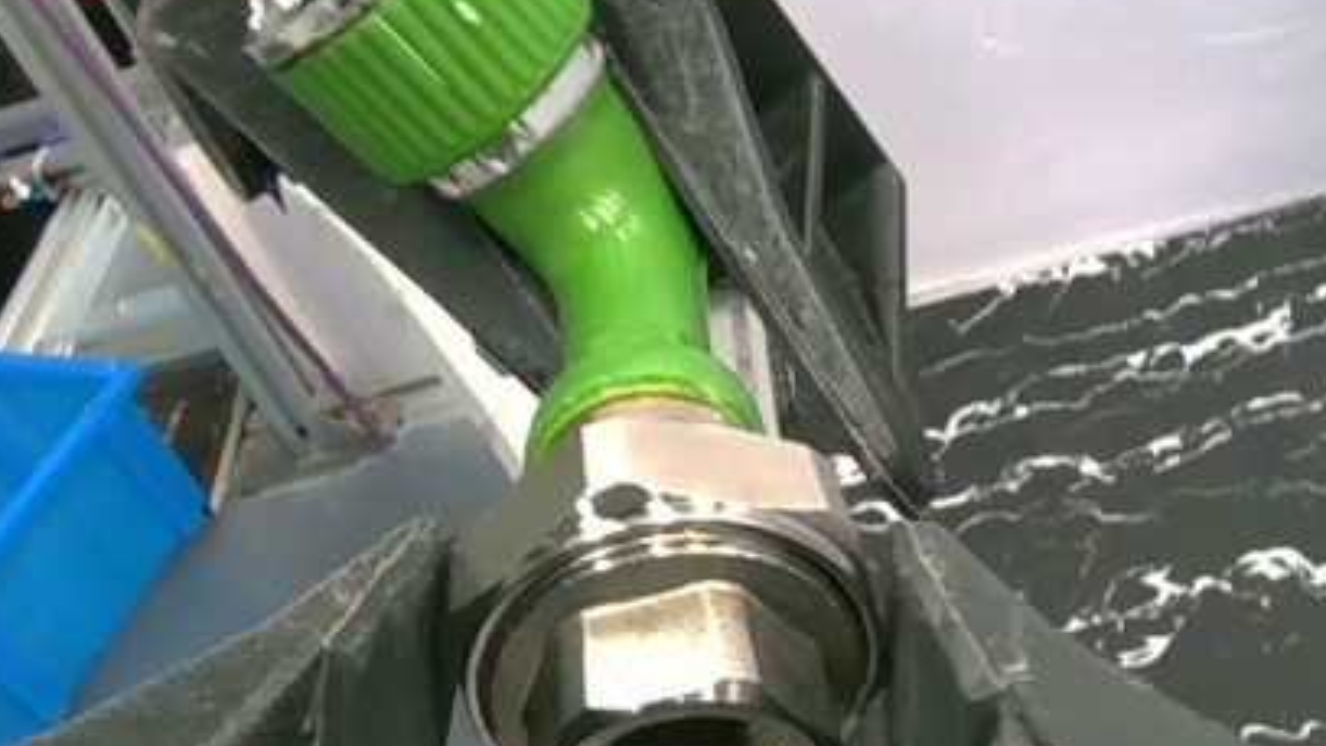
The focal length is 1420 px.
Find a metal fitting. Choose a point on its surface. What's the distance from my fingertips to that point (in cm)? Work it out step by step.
Where the fingertips would meet: pixel (664, 553), depth ≈ 14.9 cm
Metal fitting: pixel (653, 568), depth ≈ 12.0 cm
Ahead = object depth − fingertip depth = 12.0 − 14.9 = -2.9 cm
Right of the fingertips ≈ 0.1 cm
Down from the fingertips ≈ -0.2 cm
Straight-line distance = √(ahead² + right² + down²) = √((-2.9)² + 0.1² + (-0.2)²) = 2.9 cm
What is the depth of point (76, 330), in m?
1.05
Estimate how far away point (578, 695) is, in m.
0.12
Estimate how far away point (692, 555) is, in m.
0.12
